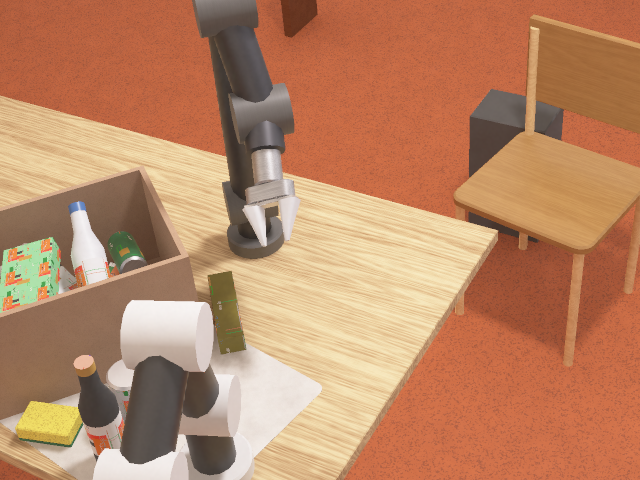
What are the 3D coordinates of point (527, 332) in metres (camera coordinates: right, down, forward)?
(0.634, 0.283, 3.152)

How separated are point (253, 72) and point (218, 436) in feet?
1.941

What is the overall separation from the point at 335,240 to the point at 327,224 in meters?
0.056

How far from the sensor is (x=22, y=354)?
5.652ft

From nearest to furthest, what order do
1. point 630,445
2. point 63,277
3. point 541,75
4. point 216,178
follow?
point 63,277
point 216,178
point 630,445
point 541,75

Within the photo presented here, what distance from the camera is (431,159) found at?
3.886m

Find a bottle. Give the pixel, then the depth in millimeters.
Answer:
(98, 408), 1585 millimeters

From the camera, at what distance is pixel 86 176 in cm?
233.4

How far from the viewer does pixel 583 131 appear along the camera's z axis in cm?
394.5

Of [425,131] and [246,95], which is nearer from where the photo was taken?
[246,95]

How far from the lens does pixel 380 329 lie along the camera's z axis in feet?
6.176

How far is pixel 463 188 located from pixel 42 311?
157.7 centimetres

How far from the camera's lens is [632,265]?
3170mm

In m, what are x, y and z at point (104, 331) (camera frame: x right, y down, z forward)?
(-0.368, 0.156, 1.763)

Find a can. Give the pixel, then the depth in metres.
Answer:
(125,252), 1.891 metres

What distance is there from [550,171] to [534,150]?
0.114 m

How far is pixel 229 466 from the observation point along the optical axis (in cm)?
162.0

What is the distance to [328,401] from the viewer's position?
5.773 ft

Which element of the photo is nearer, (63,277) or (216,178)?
(63,277)
